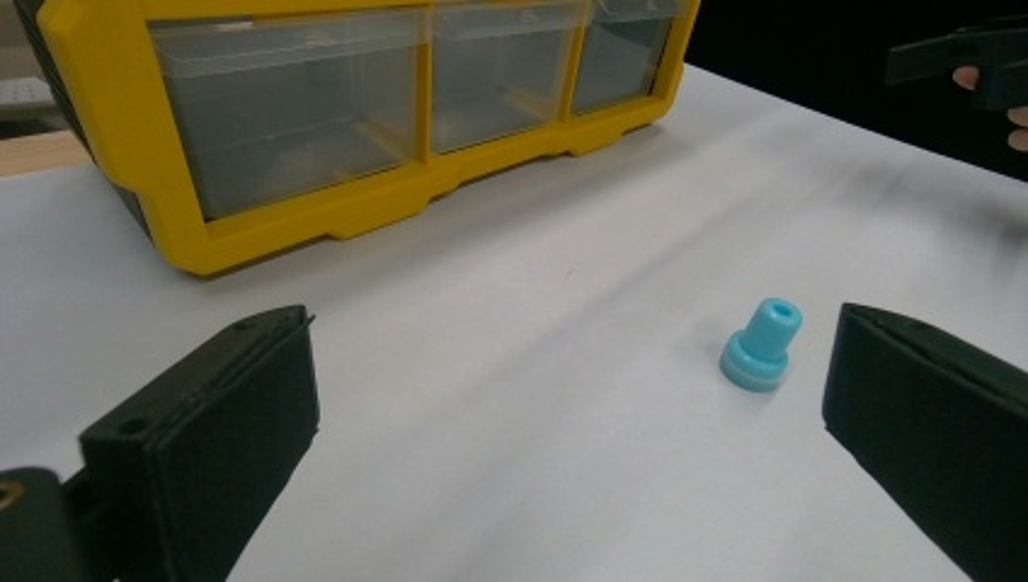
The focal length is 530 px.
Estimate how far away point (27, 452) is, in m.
0.17
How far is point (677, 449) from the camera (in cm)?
20.0
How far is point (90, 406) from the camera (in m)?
0.18
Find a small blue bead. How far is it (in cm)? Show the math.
Position in the image: (755, 357)
Endpoints: (741, 387), (783, 302)
Apparent span = √((783 − 741)² + (387 − 302)²) = 95 px
Real span ≈ 4.0 cm
Depth = focal length × real span / apparent span = 530 × 4.0 / 95 = 22.3 cm
